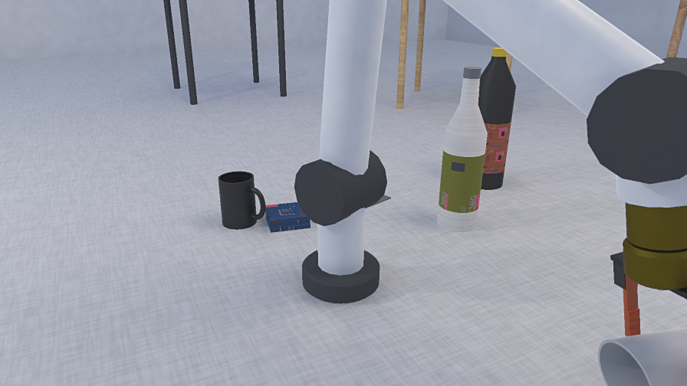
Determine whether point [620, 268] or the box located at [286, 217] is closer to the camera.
Point [620, 268].
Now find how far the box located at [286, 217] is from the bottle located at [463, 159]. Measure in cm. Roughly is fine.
~34 cm.
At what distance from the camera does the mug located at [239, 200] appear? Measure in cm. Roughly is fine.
~92 cm.
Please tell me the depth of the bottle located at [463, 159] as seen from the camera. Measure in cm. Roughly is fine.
~88 cm.
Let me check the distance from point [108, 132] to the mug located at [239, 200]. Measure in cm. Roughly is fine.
~88 cm.
